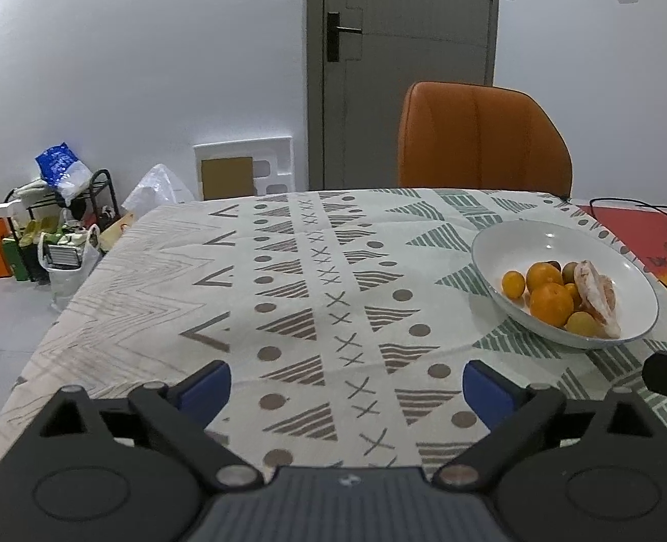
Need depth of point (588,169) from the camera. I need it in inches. approx. 40.9 in
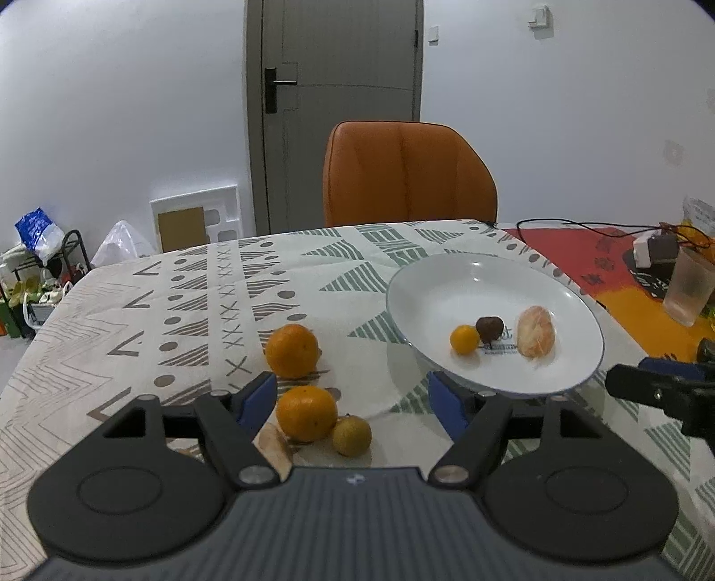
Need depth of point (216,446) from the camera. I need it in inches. approx. 2.6 in
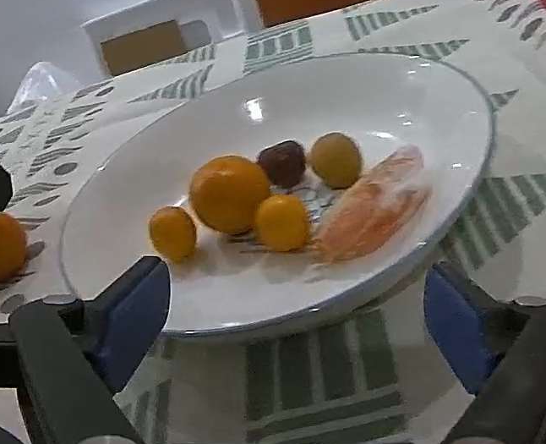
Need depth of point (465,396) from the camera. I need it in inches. approx. 7.7 in
